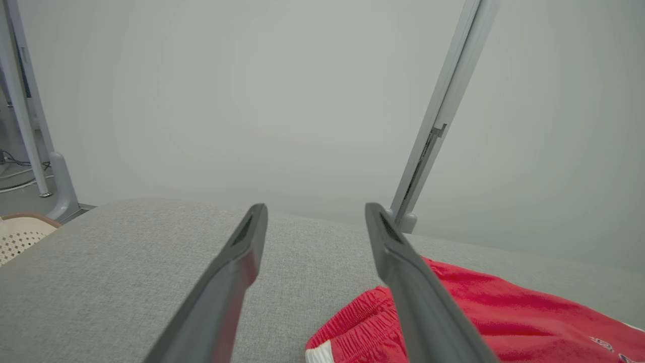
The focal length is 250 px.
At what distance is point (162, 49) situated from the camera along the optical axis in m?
0.549

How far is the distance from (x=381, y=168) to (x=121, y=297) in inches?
23.15

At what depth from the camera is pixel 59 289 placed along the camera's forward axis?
0.215 m

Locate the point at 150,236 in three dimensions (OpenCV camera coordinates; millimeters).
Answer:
(-205, 53, 295)

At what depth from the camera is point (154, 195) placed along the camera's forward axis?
28.76 inches

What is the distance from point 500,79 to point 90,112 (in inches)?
39.99

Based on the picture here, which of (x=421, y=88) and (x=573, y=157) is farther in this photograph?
(x=573, y=157)

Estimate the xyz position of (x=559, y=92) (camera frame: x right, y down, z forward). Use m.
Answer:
(0.562, -0.236, 0.553)

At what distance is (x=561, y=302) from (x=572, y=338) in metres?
0.099

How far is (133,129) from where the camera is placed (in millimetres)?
640

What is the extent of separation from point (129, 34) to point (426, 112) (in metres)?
0.705

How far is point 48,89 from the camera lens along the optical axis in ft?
1.955

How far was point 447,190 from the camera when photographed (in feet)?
2.262

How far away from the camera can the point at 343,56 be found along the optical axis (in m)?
0.545

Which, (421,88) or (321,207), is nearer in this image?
(421,88)

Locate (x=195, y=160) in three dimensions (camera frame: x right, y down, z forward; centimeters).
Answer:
(-34.5, -8.7, 67.6)

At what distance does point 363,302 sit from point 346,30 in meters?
0.539

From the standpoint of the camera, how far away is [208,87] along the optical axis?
1.923 feet

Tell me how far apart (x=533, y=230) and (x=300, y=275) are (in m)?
0.816

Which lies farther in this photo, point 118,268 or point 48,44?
point 48,44

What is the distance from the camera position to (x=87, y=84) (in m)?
0.589
